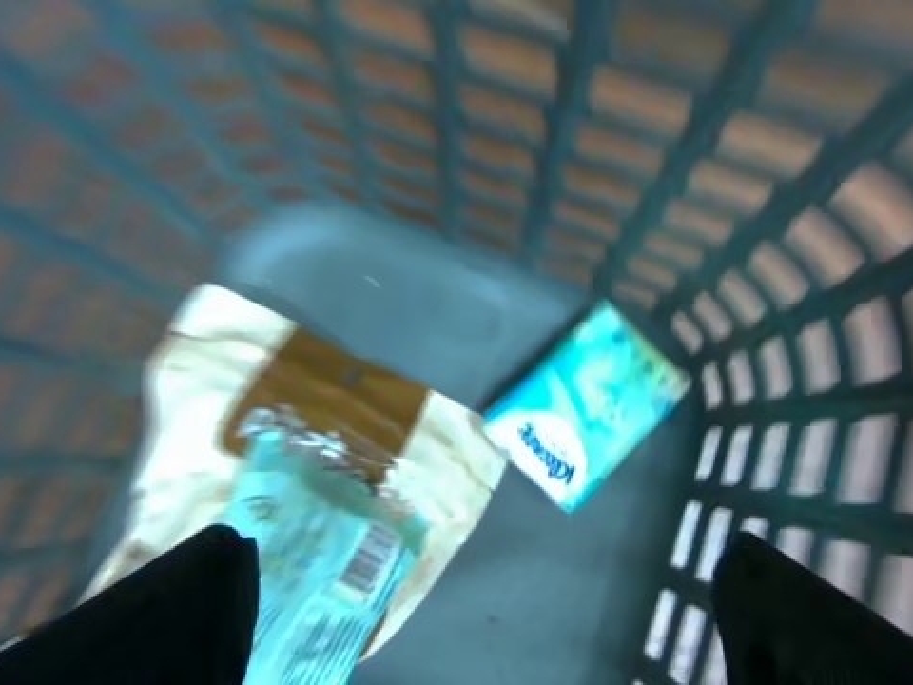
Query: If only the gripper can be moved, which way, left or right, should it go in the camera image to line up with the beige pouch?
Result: left
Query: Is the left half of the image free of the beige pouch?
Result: no
